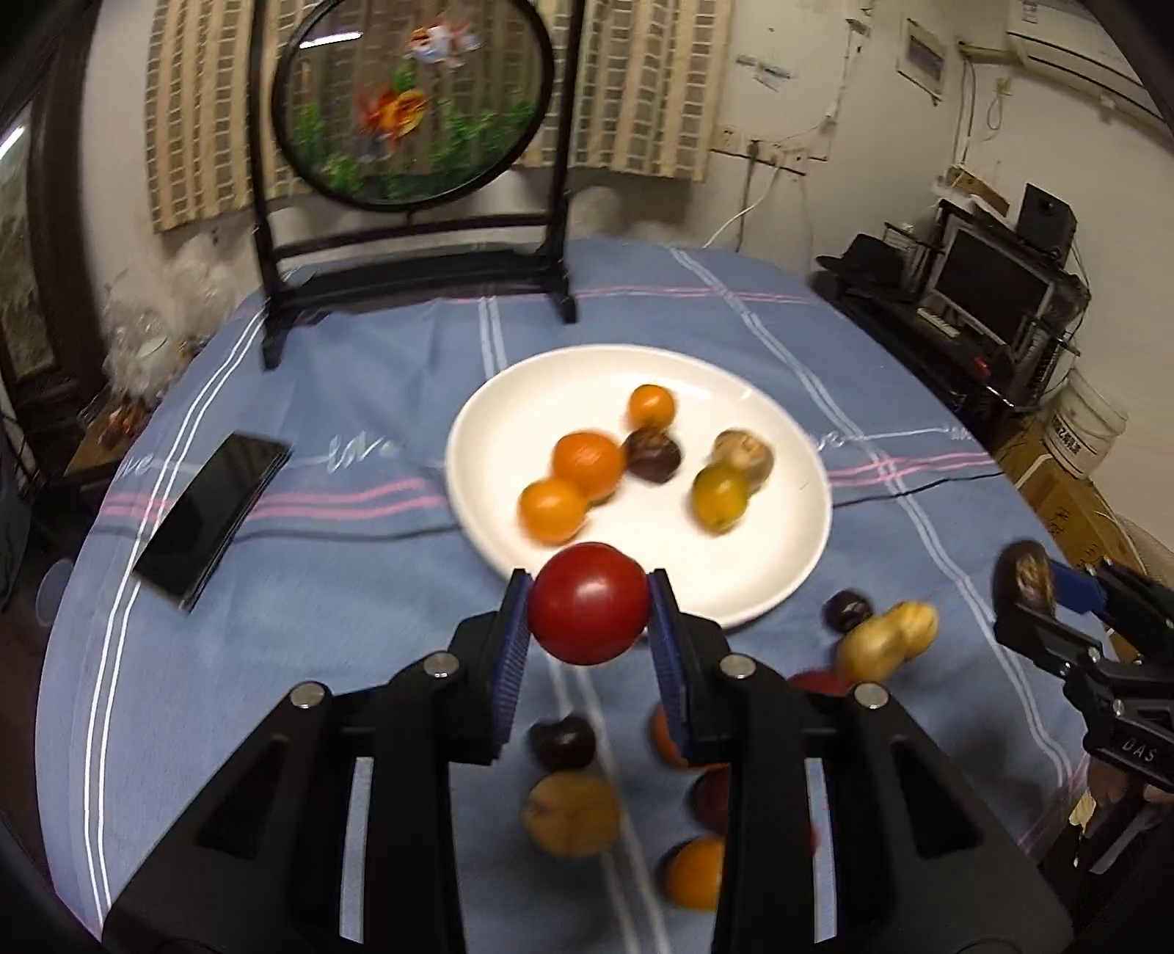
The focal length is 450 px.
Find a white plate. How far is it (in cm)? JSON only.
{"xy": [731, 577], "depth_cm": 25.7}
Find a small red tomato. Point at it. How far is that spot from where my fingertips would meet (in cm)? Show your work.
Where the fingertips would meet: at (585, 583), depth ≈ 13.1 cm
Small red tomato: at (588, 597), depth ≈ 10.4 cm
Ahead = object depth - fingertip depth = 10.4 - 13.1 = -2.7 cm
Right of the fingertips ≈ 0.1 cm
Down from the fingertips ≈ -0.3 cm
Straight-line distance = √(ahead² + right² + down²) = √((-2.7)² + 0.1² + (-0.3)²) = 2.7 cm
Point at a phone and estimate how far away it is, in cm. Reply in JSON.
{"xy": [202, 514], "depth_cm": 23.4}
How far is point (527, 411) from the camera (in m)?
0.336
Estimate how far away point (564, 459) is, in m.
0.268
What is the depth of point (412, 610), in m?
0.225
